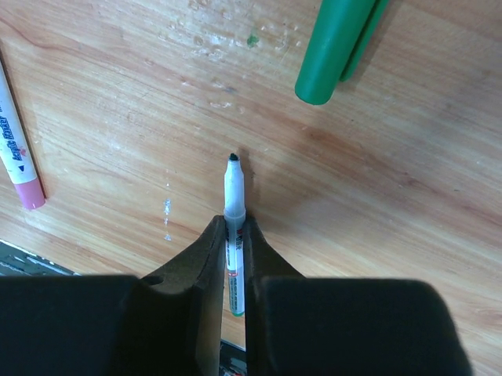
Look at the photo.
**Question:** Does the end effector need a leftward or rightward shift to align with the green cap seen at [346, 23]? Return JSON.
**Answer:** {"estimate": "right"}

**Question:** How much distance separates the camera from the pink pen seen at [14, 152] (cm)? Return JSON.
**Answer:** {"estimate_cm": 16.0}

**Question:** how far sideways is the pink pen seen at [14, 152] from the tool tip
Use cm. Return JSON. Positive means right.
**Answer:** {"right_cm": -11.8}

**Question:** Measure how far the white pen seen at [234, 211] is from the gripper's fingertips. Use cm. Return JSON.
**Answer:** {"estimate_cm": 1.6}

